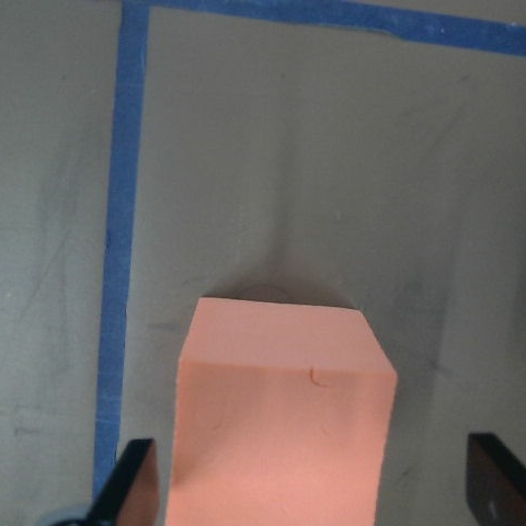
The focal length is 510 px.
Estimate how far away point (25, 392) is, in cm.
20.2
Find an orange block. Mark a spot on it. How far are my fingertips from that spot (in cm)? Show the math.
Where the fingertips would meet: at (308, 447), depth ~ 16.0 cm
Orange block: at (286, 386), depth ~ 14.1 cm
Forward = object depth - fingertip depth = 14.1 - 16.0 = -1.9 cm
Right of the fingertips ~ -0.8 cm
Down from the fingertips ~ -2.4 cm
Total distance = sqrt(forward**2 + right**2 + down**2) = sqrt((-1.9)**2 + (-0.8)**2 + (-2.4)**2) = 3.2 cm
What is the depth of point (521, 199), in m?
0.188
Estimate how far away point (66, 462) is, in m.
0.209
